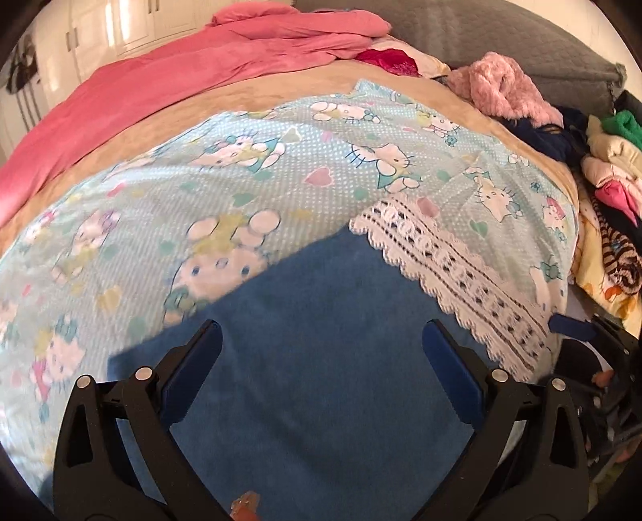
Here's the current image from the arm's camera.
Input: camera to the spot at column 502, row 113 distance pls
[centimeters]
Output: The depth is 49.5 centimeters.
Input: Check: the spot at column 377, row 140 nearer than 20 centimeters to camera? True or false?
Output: False.
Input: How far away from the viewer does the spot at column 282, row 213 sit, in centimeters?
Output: The camera is 23.5 centimeters from the spot at column 282, row 213.
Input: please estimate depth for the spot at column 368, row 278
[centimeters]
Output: The camera is 17.9 centimeters from the spot at column 368, row 278.
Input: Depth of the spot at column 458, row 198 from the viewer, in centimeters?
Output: Estimated at 26.2 centimeters.
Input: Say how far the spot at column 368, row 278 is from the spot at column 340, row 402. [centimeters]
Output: That's roughly 9.0 centimeters.
